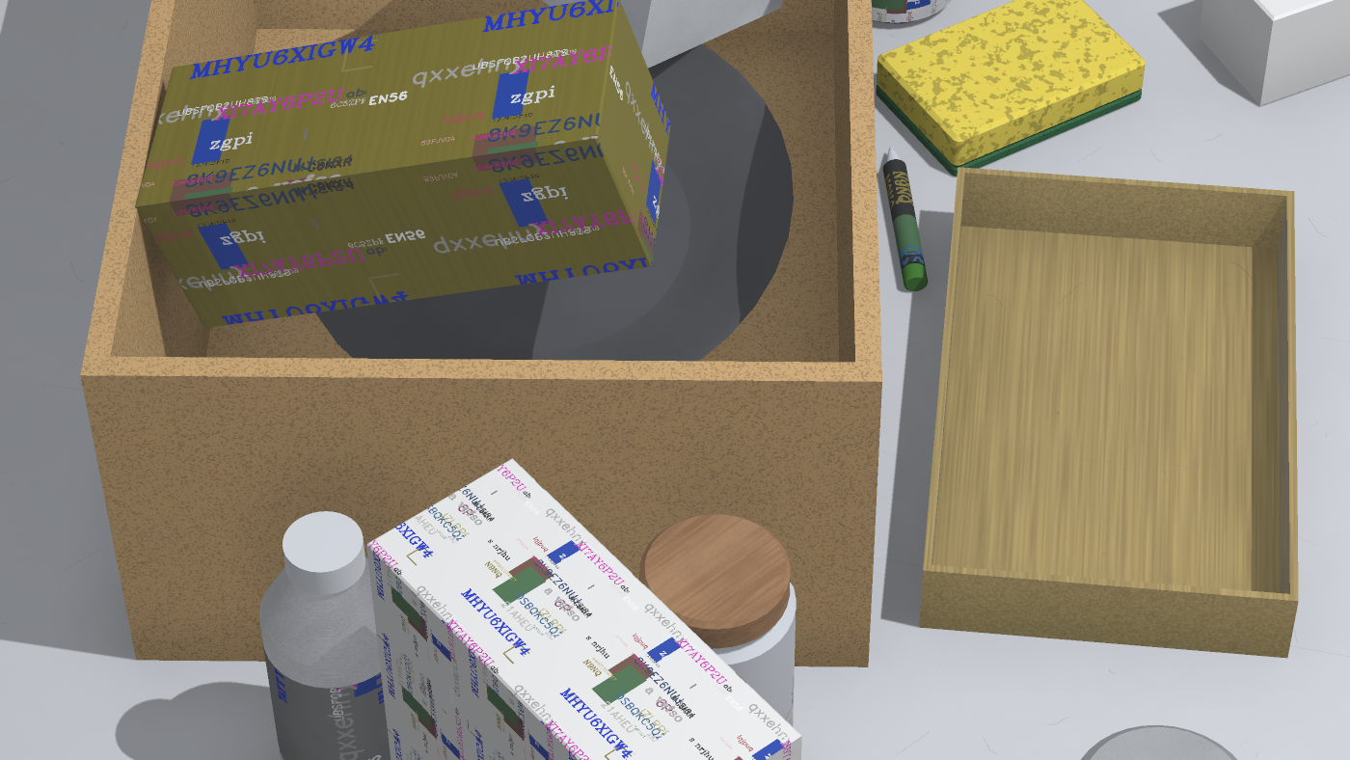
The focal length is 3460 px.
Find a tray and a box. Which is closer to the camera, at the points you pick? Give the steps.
Tray: pixel (1117, 415), depth ≈ 150.5 cm
Box: pixel (408, 164), depth ≈ 132.7 cm
Comparison: 132.7 < 150.5
Answer: box
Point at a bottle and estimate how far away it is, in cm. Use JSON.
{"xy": [324, 645], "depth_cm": 129.8}
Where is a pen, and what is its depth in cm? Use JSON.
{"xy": [904, 223], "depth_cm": 157.7}
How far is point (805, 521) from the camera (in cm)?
134.9
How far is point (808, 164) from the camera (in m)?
1.616
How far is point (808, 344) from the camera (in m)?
1.536
